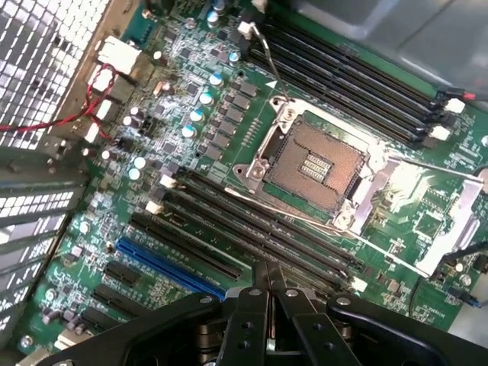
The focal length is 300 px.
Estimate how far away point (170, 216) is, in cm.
22.0
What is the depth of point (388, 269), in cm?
21.9
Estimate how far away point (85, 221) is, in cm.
22.7
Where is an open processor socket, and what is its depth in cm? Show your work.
Position in the image: (316, 160)
Edges: (264, 139), (366, 193)
Apparent span = √((366 - 264)² + (193 - 139)²) = 115 px
Real span ≈ 8.1 cm
Depth = focal length × real span / apparent span = 300 × 8.1 / 115 = 21.1 cm
